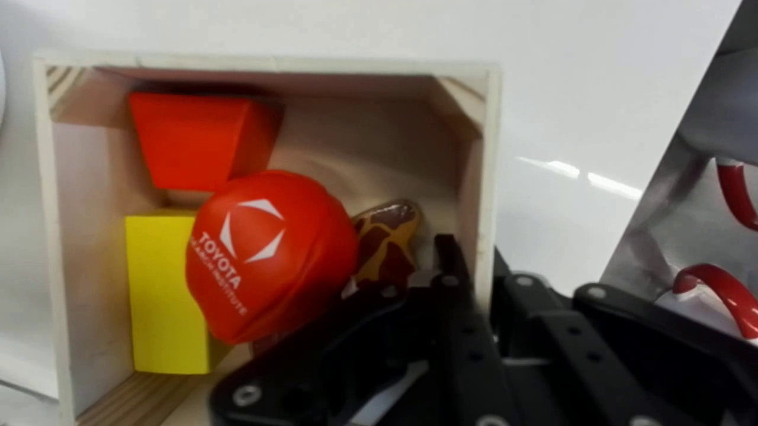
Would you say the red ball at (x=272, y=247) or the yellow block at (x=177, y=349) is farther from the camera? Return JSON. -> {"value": "yellow block"}
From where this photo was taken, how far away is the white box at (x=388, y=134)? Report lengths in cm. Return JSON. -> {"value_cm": 17.5}
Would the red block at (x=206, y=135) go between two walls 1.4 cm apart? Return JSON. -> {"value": false}
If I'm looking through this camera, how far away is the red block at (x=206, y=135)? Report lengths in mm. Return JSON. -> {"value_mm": 149}
